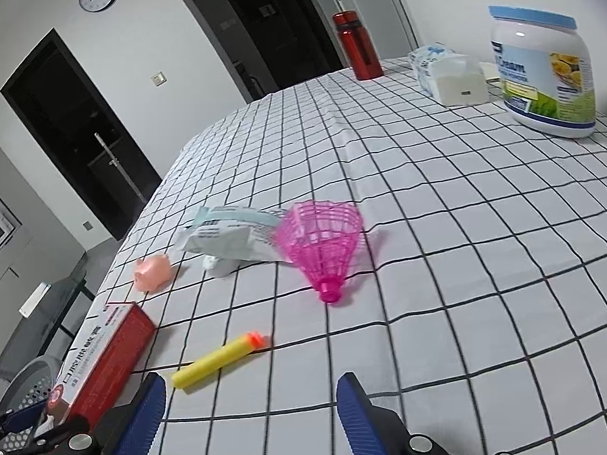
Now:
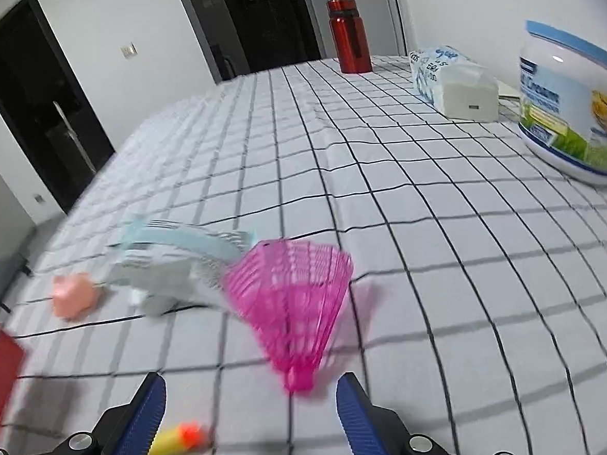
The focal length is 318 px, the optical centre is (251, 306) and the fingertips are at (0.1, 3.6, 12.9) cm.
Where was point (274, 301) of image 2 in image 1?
[308, 240]
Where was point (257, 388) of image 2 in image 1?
[302, 305]
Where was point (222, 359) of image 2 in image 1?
[276, 292]
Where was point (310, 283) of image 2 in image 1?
[332, 225]
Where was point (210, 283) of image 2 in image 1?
[264, 241]
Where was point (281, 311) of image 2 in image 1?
[314, 246]
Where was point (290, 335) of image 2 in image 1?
[322, 262]
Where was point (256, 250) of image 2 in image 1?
[292, 209]
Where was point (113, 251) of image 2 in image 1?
[187, 230]
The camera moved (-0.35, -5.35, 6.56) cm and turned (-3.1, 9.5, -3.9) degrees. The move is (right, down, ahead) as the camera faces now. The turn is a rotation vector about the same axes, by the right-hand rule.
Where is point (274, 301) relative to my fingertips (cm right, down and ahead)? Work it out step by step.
Match in image 1: (308, 240)
Lens distortion: small
With the camera's turn undone = (308, 240) rotated by (3.1, -9.5, 3.9) degrees = (260, 225)
Parallax in y = 225 - 301 = -76 px
Pixels from centre = 225 - 306 = -81 px
Depth = (focal length * move down - pixels from centre * move ahead) / parallax = (318 * (-5.35) - (-81) * 6.56) / (-76) = (-1701.3 - (-531.36)) / (-76) = -1169.94 / (-76) = 15.4 cm
Right of the camera = (x - centre x) * depth / focal length = (274 - 251) * 15.4 / 318 = 1.1 cm
Down from the camera = (y - centre y) * depth / focal length = (301 - 306) * 15.4 / 318 = -0.2 cm
Offset = (right, down, depth) - fingertips = (1.1, -0.2, 15.4) - (0.1, 3.6, 12.9) = (1.0, -3.8, 2.5) cm
Is that point where the fingertips would close? no
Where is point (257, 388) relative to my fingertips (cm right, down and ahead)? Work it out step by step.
Match in image 1: (302, 305)
Lens distortion: small
With the camera's turn undone = (302, 305) rotated by (3.1, -9.5, 3.9) degrees = (249, 290)
Parallax in y = 290 - 388 = -98 px
Pixels from centre = 290 - 306 = -16 px
Depth = (focal length * move down - pixels from centre * move ahead) / parallax = (318 * (-5.35) - (-16) * 6.56) / (-98) = (-1701.3 - (-104.96)) / (-98) = -1596.34 / (-98) = 16.3 cm
Right of the camera = (x - centre x) * depth / focal length = (257 - 251) * 16.3 / 318 = 0.3 cm
Down from the camera = (y - centre y) * depth / focal length = (388 - 306) * 16.3 / 318 = 4.2 cm
Offset = (right, down, depth) - fingertips = (0.3, 4.2, 16.3) - (0.1, 3.6, 12.9) = (0.2, 0.6, 3.4) cm
Is that point where the fingertips would close? no
